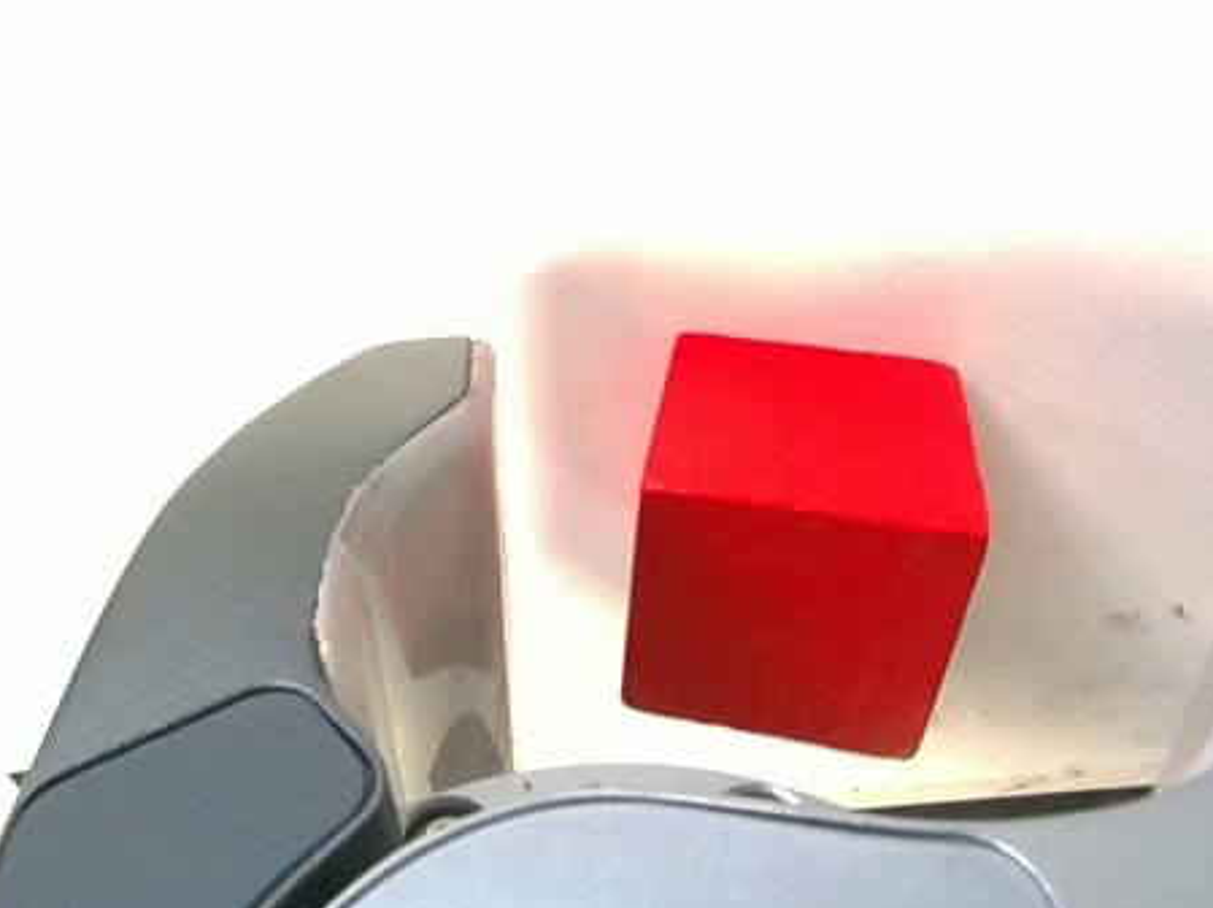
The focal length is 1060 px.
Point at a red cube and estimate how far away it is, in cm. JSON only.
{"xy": [811, 528], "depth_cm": 12.0}
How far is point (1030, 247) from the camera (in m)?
0.14
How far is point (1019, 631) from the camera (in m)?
0.17
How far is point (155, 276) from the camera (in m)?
0.18
